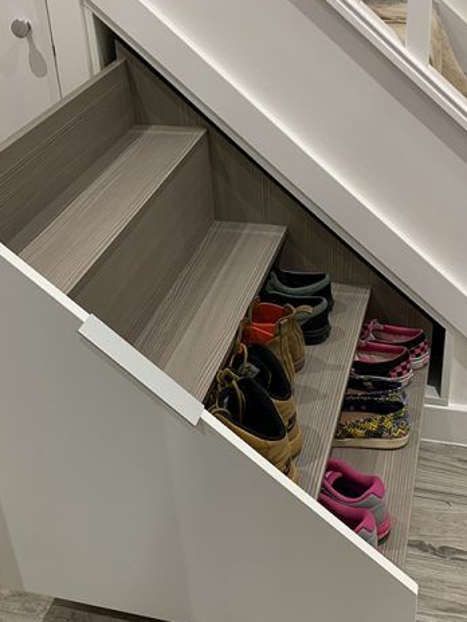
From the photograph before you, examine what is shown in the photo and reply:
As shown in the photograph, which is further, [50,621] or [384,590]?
[50,621]

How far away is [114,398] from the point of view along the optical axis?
1130mm

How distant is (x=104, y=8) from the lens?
1620 mm

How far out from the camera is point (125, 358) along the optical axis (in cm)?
109

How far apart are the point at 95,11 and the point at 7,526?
1.02m

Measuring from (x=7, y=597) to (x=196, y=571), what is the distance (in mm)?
544

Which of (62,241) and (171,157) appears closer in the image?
(62,241)

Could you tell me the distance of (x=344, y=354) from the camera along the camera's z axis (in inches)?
69.6

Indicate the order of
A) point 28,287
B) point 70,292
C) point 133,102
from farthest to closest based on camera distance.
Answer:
point 133,102 → point 70,292 → point 28,287

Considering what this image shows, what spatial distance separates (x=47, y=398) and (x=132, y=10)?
0.85 metres

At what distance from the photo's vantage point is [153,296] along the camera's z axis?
5.40ft

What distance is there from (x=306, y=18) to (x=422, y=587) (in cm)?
111

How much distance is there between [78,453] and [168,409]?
199 millimetres

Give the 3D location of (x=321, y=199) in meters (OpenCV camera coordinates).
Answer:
(0.18, -0.24, 1.70)

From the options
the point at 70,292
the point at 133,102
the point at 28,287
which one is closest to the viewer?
the point at 28,287

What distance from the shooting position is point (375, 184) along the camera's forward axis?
1676 mm

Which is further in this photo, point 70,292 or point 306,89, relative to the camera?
point 306,89

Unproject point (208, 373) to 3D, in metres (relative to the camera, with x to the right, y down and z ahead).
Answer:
(-0.04, 0.11, 1.46)

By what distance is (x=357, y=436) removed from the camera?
172 cm

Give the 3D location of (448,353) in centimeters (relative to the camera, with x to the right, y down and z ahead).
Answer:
(48, 9, 183)

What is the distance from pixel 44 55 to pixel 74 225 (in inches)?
19.4

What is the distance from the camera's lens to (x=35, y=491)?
50.6 inches

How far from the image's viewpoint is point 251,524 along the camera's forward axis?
3.85 ft
